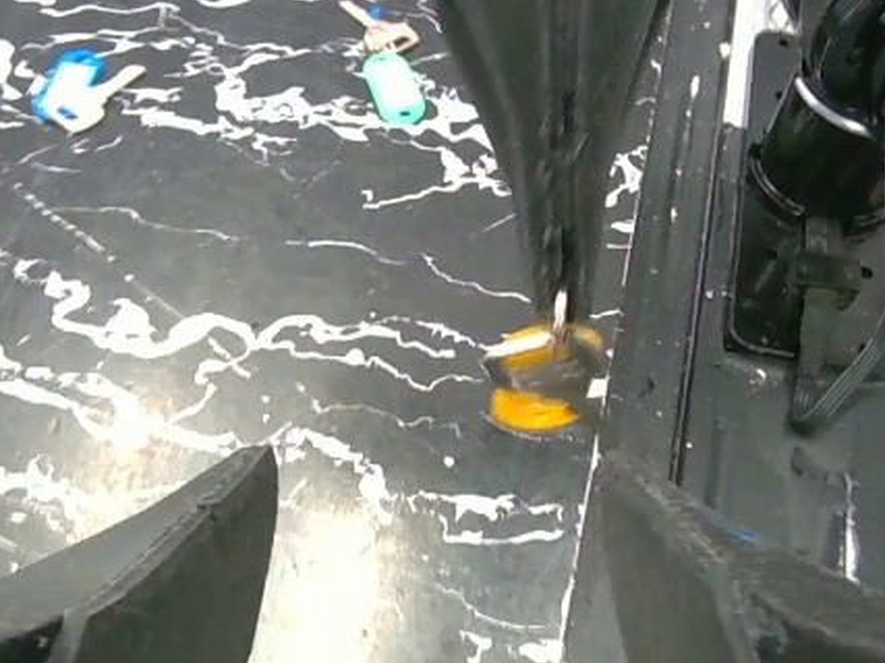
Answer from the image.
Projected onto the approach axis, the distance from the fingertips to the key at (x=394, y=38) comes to 326 mm.
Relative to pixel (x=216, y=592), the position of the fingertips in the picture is higher.
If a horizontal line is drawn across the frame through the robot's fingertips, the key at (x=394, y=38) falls above it.
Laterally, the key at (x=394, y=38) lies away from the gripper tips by 27 mm to the left.
